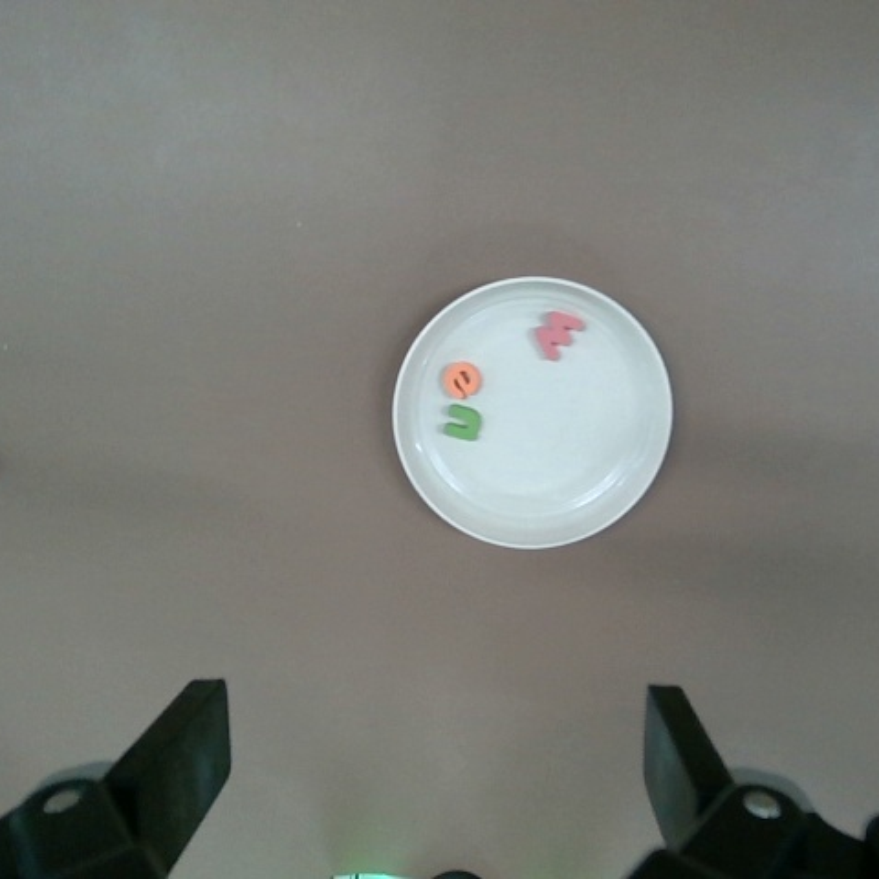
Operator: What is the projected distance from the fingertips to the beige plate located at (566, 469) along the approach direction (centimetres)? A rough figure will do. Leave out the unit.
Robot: 37
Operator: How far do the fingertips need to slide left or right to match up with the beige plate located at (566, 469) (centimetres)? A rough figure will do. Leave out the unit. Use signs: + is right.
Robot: 7
